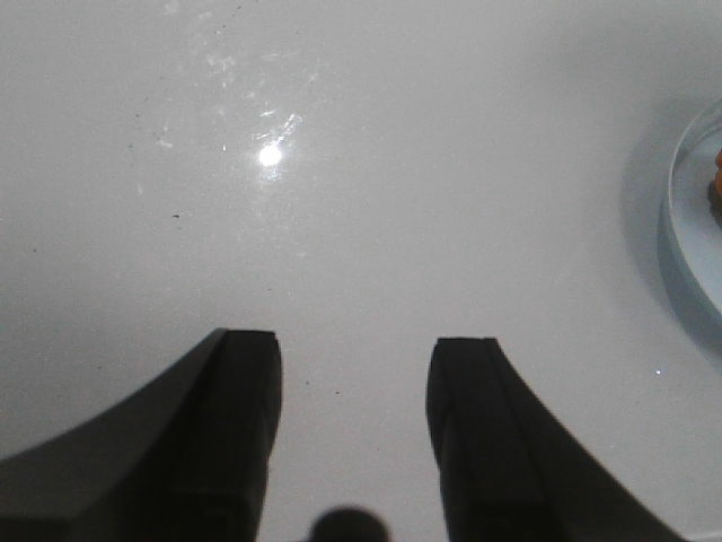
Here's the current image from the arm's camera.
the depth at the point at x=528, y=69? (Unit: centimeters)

35.3 cm.

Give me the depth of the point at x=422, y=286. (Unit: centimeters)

29.8 cm.

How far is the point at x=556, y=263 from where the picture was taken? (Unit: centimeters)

30.7 cm.

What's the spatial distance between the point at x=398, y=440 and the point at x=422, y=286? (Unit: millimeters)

80 mm.

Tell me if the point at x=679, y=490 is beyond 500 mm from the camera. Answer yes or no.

No.

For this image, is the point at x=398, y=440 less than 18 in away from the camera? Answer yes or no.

Yes.

